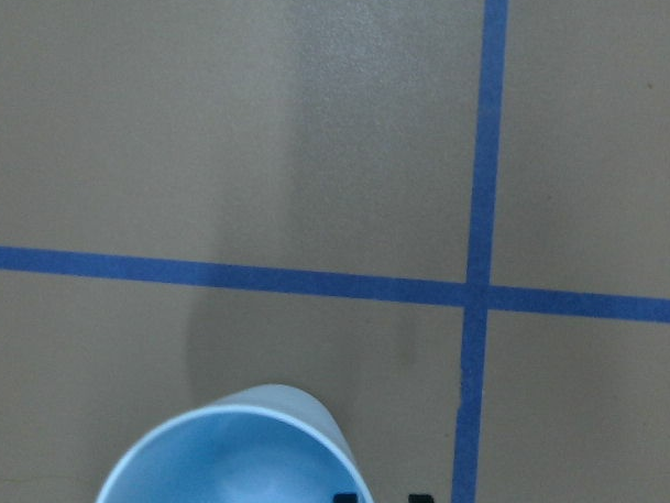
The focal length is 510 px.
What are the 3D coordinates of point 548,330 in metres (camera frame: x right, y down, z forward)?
(0.090, 0.033, 0.213)

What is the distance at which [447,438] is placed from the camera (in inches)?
8.41

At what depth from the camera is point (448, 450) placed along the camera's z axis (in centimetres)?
21.3

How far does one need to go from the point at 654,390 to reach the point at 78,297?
0.247 metres

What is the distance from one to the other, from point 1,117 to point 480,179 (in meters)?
0.209

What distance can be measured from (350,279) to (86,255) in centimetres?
11.4

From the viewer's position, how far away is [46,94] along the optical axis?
0.221m

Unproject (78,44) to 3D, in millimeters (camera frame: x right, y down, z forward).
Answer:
(-112, -90, 221)

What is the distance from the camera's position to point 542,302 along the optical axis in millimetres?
214

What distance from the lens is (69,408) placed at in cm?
21.8

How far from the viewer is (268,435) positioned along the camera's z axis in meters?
0.213

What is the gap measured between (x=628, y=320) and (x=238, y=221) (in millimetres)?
170

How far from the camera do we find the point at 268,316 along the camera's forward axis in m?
0.216

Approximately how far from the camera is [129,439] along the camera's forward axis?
0.712 feet

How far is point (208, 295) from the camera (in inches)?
8.55

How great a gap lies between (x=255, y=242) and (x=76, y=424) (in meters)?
0.109

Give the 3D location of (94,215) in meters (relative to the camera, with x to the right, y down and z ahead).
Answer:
(-0.104, -0.016, 0.219)

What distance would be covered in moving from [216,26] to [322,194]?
87mm
